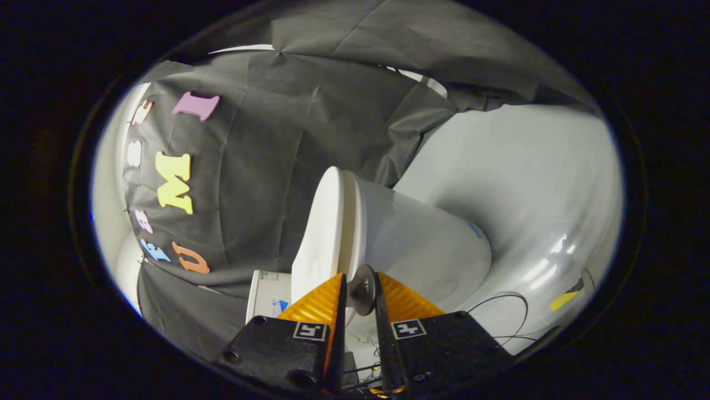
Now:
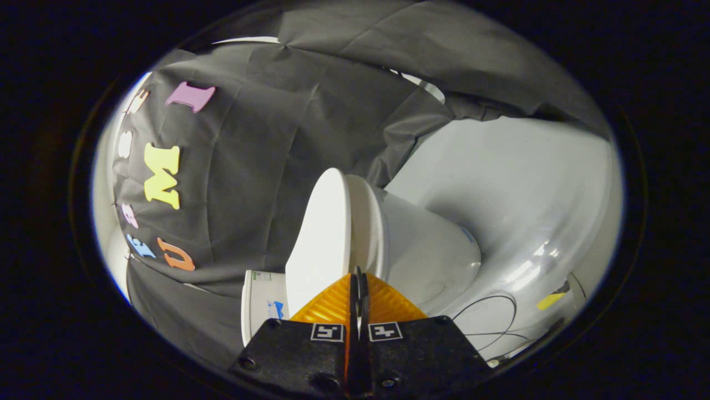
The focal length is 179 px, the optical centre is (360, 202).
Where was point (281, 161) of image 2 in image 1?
[289, 164]
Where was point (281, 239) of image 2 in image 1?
[293, 241]
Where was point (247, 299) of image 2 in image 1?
[253, 299]
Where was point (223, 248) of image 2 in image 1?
[236, 250]
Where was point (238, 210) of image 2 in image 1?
[249, 214]
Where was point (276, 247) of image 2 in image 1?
[287, 249]
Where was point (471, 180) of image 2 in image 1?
[478, 173]
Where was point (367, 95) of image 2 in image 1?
[368, 94]
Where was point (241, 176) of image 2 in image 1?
[251, 180]
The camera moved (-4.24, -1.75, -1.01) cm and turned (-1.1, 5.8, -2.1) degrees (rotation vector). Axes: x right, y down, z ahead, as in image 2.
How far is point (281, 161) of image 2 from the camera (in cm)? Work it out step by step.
Match in image 1: (289, 164)
Lens distortion: too large to triangulate
Depth ≈ 78.2 cm
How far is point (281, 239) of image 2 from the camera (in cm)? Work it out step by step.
Match in image 1: (293, 241)
Lens distortion: too large to triangulate
Depth ≈ 99.7 cm
